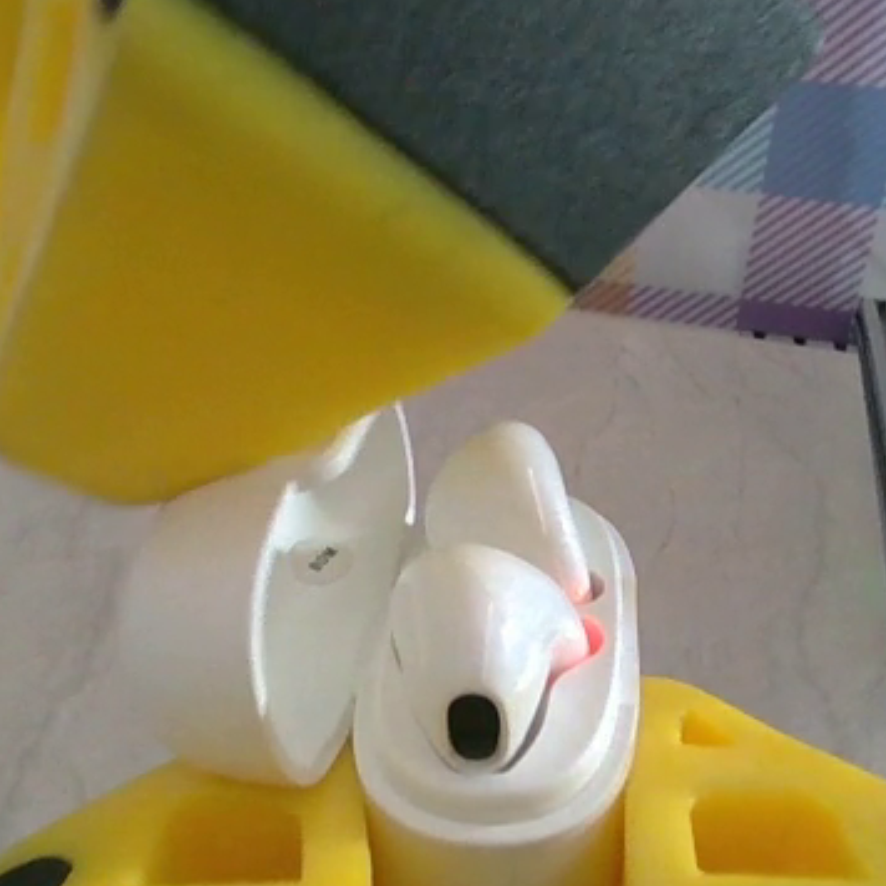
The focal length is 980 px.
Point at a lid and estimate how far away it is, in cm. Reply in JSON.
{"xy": [265, 573], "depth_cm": 6.3}
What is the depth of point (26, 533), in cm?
51.8
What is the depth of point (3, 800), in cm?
39.1
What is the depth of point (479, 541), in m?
0.07
